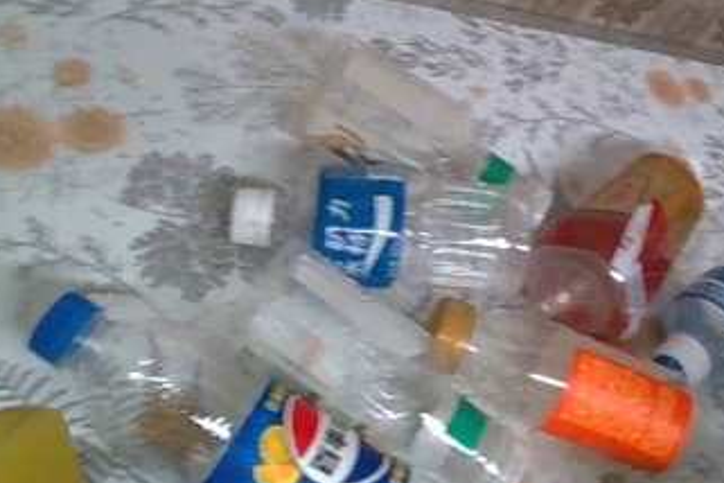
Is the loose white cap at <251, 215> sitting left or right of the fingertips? Left
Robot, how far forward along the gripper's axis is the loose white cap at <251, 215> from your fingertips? About 32.4 cm
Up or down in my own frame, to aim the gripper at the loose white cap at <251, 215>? Down
